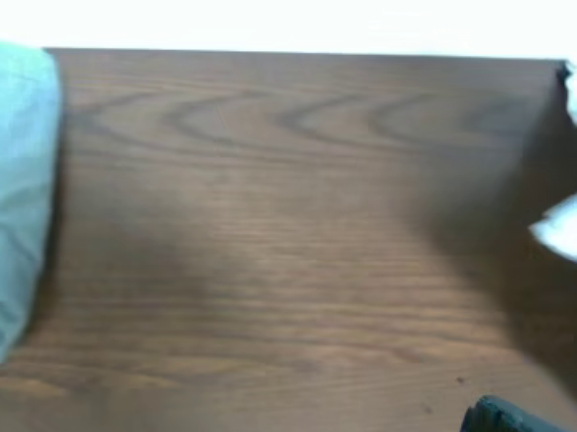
Please tell me the depth of point (494, 58) as seen from the camera. I need it in meters. Leave out the unit.
Answer:
0.664
Distance from camera to point (572, 330): does it exceed 0.2 metres?
Answer:
Yes.
I need to know which is nearer the camera, point (368, 216) or point (272, 321).
Answer:
point (272, 321)
